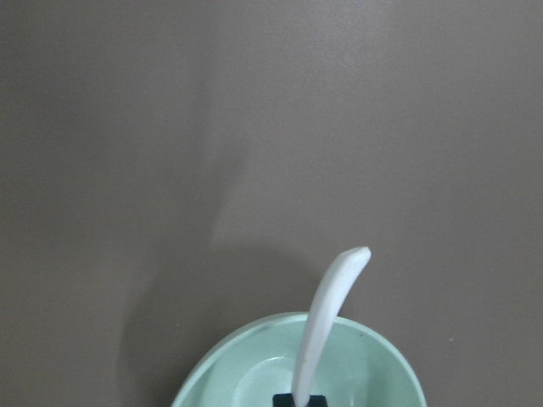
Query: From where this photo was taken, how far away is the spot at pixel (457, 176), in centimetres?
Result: 27.1
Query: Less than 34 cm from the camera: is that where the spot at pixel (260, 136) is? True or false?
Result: true
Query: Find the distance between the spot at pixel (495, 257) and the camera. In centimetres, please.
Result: 27.9
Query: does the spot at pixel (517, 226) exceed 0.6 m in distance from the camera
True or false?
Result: false
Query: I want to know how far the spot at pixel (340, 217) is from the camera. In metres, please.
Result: 0.250
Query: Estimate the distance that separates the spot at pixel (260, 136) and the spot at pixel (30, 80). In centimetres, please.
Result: 12.6
